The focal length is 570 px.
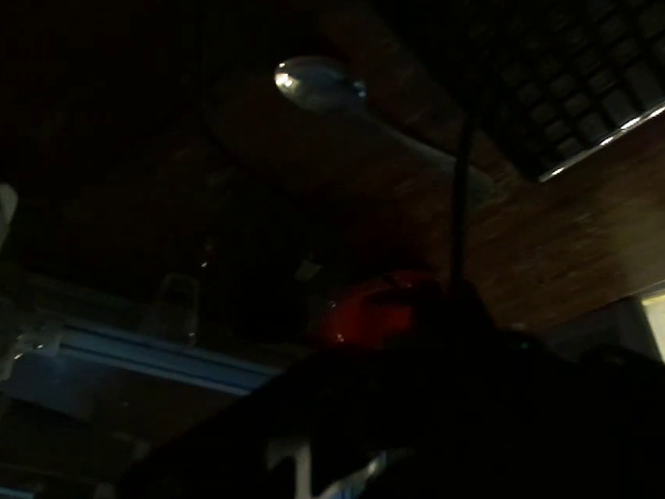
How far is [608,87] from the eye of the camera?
0.352 meters

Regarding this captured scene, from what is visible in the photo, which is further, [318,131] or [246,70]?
[318,131]

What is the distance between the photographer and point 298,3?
341 millimetres

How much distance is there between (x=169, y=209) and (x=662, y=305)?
4.804 ft

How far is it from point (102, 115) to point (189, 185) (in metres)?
0.083

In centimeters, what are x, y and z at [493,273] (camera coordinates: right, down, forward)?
(14.8, 2.2, 52.9)

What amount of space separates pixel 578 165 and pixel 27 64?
1.284ft

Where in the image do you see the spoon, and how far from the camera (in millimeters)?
(331, 91), 367 millimeters

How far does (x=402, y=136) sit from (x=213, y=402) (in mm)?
499

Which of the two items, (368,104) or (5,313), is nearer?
(368,104)

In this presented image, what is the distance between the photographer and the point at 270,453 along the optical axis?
0.093 meters

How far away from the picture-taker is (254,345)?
2.072 ft

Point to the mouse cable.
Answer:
(459,201)

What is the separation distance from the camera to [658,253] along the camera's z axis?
0.498m

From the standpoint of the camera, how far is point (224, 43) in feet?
1.197

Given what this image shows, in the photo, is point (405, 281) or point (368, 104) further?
point (405, 281)

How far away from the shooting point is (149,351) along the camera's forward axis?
64.4 centimetres

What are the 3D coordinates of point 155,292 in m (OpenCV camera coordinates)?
(-0.180, 0.044, 0.585)

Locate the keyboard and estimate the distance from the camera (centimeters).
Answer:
[570, 67], 34.5 centimeters

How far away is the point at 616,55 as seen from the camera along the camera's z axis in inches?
13.25
